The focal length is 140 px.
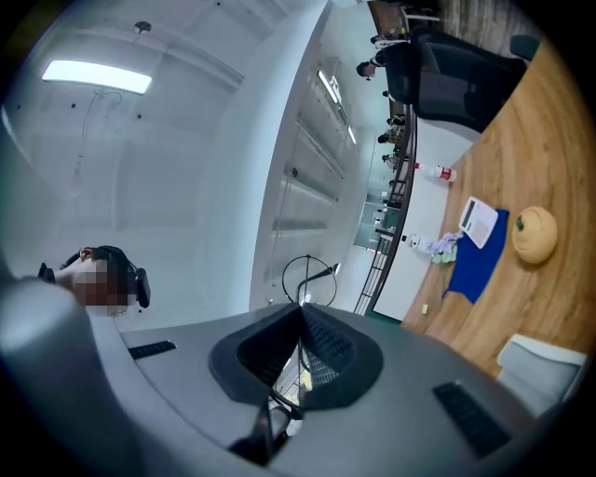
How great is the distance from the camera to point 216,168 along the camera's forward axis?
180.2cm

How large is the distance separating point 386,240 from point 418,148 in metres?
5.223

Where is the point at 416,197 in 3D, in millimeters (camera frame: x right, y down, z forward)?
(633, -201, 612)

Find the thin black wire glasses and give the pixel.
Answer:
(310,279)

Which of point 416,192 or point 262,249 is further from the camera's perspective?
point 262,249

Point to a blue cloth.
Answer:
[480,265]

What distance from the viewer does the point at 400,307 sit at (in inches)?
26.57

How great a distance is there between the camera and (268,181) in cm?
127.5

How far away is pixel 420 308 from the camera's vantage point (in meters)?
0.515

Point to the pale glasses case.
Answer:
(545, 368)

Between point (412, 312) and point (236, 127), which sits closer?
point (412, 312)

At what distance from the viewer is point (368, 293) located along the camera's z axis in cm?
527.2

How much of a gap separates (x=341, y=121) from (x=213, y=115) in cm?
400.5

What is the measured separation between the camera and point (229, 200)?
1626mm

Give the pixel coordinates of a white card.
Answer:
[480, 219]

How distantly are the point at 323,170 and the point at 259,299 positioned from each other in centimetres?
433.9

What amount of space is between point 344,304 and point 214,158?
671.7 centimetres

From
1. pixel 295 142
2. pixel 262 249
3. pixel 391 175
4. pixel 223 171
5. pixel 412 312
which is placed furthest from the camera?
pixel 391 175

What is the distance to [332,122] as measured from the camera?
12.500 ft

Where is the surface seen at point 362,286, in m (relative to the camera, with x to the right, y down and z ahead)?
(2.695, 2.160, 5.441)

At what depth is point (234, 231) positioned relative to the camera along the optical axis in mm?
1585
